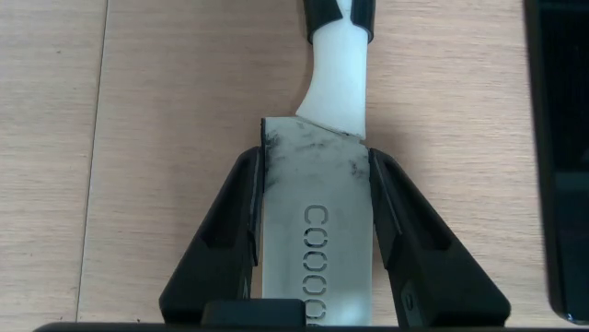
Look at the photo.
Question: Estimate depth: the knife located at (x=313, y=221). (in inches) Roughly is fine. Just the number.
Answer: 5

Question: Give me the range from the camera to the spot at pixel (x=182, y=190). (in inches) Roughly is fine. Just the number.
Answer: 6

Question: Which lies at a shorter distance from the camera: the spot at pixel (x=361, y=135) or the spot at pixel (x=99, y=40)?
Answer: spot at pixel (x=361, y=135)

